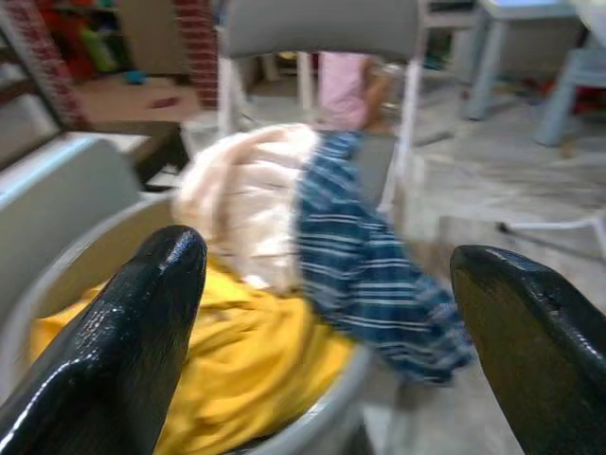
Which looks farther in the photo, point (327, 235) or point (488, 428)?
point (488, 428)

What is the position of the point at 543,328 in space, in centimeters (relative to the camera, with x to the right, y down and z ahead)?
(4.2, 1.8, 6.8)

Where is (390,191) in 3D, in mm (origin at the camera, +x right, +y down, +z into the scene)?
(149, -63, 675)

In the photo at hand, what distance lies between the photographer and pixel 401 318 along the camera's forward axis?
25.9 centimetres

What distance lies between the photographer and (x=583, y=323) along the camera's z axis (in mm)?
64

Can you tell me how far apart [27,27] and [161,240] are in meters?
1.396

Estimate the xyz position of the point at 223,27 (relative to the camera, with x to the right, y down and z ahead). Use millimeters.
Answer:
(-181, -444, 851)

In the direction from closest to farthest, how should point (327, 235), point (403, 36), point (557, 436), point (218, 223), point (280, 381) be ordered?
1. point (557, 436)
2. point (280, 381)
3. point (327, 235)
4. point (218, 223)
5. point (403, 36)

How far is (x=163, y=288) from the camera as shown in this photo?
7.2 centimetres

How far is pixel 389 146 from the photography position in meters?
0.802

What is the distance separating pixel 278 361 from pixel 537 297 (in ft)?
0.655

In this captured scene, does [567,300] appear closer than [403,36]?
Yes

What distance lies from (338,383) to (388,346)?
44mm

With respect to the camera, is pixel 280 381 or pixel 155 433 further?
pixel 280 381

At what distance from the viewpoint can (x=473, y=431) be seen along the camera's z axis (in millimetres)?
768

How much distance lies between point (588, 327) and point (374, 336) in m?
0.213

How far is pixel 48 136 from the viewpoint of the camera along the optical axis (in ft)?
3.117

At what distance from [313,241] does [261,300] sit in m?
0.061

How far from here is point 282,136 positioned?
0.365 m

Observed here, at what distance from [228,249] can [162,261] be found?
301 millimetres

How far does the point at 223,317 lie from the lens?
0.908 feet

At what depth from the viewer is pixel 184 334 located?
86mm

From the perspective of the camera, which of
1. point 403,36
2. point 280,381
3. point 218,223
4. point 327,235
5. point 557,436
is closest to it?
point 557,436
